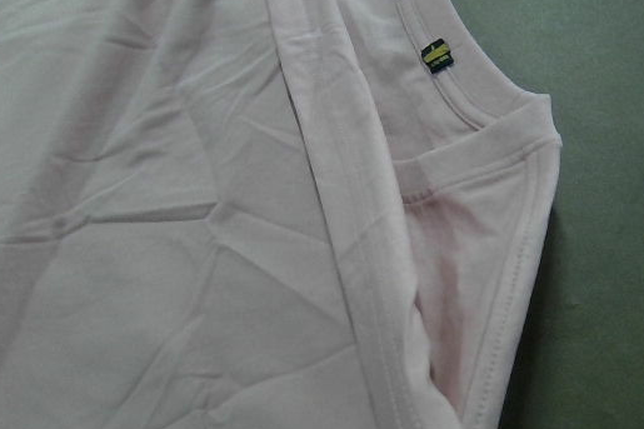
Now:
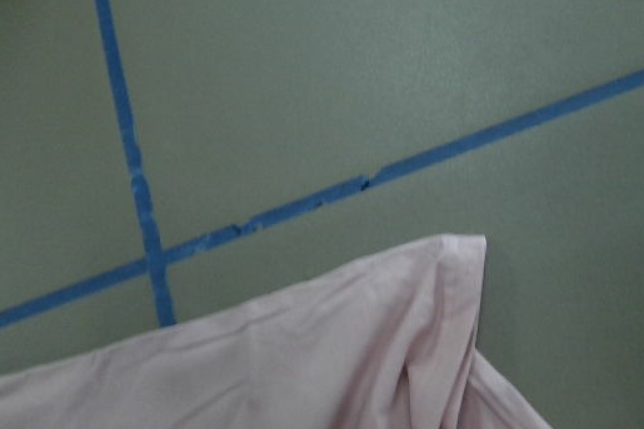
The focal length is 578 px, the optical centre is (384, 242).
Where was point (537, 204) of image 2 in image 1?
out of view
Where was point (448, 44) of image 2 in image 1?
out of view
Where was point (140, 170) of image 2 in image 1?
out of view
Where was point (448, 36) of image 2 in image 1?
out of view
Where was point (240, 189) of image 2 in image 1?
out of view
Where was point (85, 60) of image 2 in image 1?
out of view
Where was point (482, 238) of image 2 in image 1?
out of view
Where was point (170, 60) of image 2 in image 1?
out of view
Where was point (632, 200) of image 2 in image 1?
out of view
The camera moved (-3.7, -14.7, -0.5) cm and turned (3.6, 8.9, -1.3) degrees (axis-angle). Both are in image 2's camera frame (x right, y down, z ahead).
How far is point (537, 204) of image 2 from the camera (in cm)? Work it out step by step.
Match in image 1: out of view, so can't triangulate
Depth by eye ~ 31.2 cm
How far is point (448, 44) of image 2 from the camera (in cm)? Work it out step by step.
Match in image 1: out of view, so can't triangulate
Depth by eye ~ 36.1 cm
